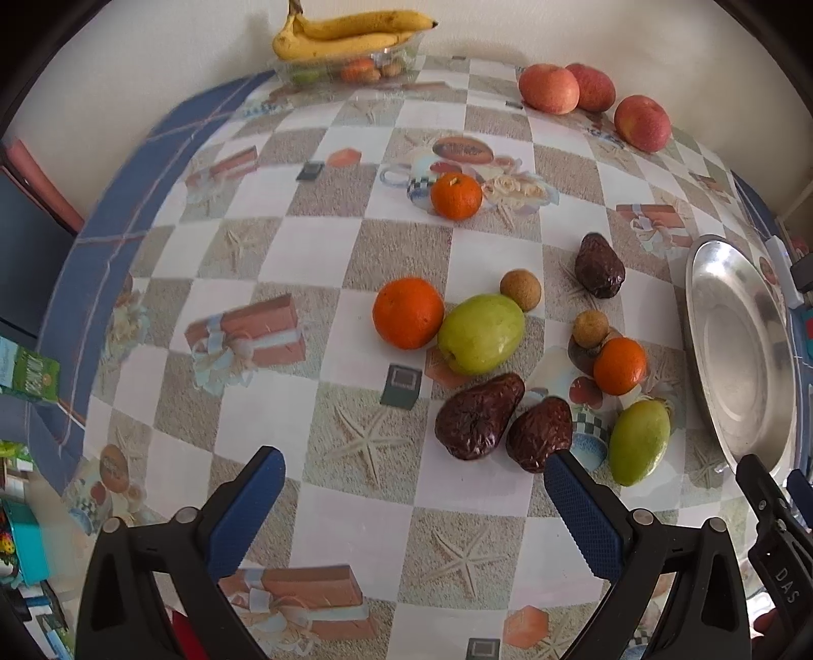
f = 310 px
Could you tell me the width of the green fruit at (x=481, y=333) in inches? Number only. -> 1.9
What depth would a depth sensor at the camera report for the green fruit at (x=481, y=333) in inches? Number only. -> 5.8
